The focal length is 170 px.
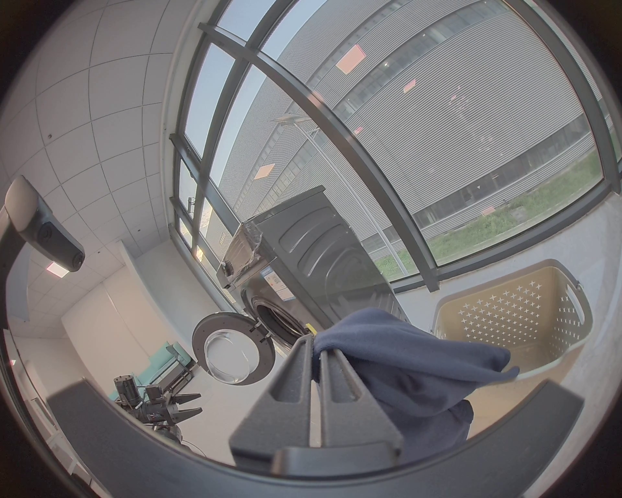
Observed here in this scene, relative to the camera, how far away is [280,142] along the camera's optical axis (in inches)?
41.73

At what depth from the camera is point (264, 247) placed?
42.0 centimetres

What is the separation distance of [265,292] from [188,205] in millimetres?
2672

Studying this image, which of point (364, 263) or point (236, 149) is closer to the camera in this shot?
point (364, 263)

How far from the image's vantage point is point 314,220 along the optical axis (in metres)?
0.57

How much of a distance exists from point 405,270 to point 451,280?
31.2 cm

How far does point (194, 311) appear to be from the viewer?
3.44m

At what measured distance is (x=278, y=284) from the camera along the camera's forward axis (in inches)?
17.34

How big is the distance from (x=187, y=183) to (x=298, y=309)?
9.243 ft

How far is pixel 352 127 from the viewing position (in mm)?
816

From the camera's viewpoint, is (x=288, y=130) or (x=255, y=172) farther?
(x=255, y=172)

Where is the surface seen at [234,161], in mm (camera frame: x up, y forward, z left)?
(821, 1406, 727)

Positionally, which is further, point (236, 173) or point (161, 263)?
point (161, 263)

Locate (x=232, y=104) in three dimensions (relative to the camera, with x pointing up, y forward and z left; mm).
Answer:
(1210, 1065, 666)

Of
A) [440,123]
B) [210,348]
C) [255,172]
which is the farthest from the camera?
[255,172]

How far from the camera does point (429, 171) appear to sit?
71.9 centimetres

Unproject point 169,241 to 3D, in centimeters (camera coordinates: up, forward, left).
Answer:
(18.1, 371.8, 385.4)

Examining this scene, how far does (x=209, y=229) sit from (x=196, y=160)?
1.14 meters

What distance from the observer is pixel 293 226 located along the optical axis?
50.0 centimetres

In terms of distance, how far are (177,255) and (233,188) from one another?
3.53 m

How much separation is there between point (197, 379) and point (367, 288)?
3293 mm

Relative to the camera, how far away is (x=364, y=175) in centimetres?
77.7

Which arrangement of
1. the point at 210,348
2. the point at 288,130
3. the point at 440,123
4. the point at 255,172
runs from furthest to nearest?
the point at 255,172, the point at 288,130, the point at 210,348, the point at 440,123
